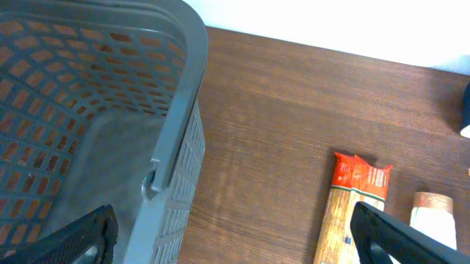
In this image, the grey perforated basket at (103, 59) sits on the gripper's left.
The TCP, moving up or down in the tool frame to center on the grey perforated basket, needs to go 22 millimeters up.
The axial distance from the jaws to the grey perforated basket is 252 millimeters.
